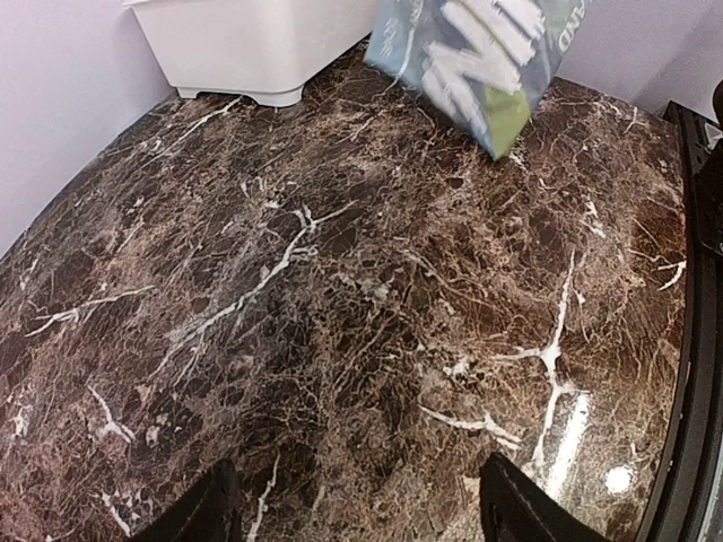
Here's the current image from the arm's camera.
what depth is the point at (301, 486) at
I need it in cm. Around 21.6 centimetres.
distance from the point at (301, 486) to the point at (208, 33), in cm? My estimate is 46.0 centimetres.
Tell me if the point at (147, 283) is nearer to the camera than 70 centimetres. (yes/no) Yes.
